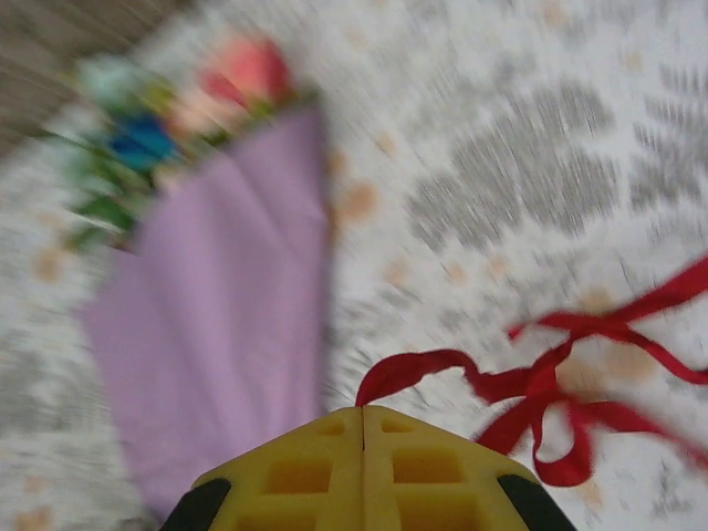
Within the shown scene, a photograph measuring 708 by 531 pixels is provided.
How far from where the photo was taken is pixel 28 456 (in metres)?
0.50

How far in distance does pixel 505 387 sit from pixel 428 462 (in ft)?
0.82

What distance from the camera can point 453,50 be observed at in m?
0.33

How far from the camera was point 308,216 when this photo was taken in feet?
1.12

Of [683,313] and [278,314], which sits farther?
[278,314]

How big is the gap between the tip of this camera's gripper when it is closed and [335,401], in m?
0.27

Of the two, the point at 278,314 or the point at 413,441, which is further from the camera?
the point at 278,314

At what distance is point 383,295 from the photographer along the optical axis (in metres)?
0.34

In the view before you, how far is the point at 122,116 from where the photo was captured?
40.3 centimetres

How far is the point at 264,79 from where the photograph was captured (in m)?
0.35

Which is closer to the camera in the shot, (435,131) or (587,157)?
(587,157)

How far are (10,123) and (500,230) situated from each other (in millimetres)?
552

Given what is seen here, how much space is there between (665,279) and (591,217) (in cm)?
5.8

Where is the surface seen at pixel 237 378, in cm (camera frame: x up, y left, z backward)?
(-9.1, 9.6, -34.6)

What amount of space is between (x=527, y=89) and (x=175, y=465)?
0.45 m

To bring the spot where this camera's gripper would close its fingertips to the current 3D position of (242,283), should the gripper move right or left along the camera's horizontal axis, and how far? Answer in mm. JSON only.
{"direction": "left", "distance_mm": 92}

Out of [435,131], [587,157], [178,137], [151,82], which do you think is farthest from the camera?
[151,82]

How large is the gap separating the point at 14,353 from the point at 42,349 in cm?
5.5

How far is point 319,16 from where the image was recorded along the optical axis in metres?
0.38

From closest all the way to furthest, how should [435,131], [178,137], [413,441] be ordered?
[413,441] < [435,131] < [178,137]

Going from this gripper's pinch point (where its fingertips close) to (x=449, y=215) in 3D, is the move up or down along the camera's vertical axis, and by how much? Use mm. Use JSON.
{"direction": "up", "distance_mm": 73}

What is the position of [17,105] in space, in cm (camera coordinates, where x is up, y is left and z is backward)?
(17.7, 37.7, -47.3)

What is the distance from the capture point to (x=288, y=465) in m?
0.07

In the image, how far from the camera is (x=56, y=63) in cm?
44.3

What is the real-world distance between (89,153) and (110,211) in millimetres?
64

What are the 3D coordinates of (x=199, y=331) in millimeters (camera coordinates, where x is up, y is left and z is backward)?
(-54, 129, -353)

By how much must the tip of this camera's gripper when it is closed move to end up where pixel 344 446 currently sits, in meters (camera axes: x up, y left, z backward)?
(0.005, 0.003, 0.020)
